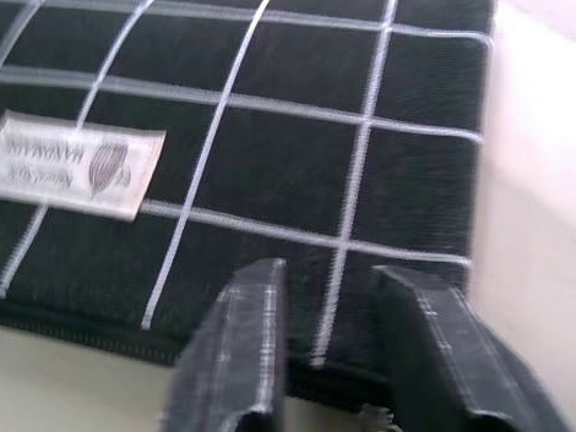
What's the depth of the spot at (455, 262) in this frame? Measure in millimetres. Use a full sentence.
The spot at (455, 262) has a depth from the camera of 106 millimeters.

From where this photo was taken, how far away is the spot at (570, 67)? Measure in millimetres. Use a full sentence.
The range from the camera to the spot at (570, 67) is 148 millimeters.

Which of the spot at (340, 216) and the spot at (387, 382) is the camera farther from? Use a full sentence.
From the camera's viewpoint, the farther of the spot at (340, 216) and the spot at (387, 382) is the spot at (340, 216).

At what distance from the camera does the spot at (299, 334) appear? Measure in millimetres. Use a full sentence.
The spot at (299, 334) sits 96 millimeters from the camera.

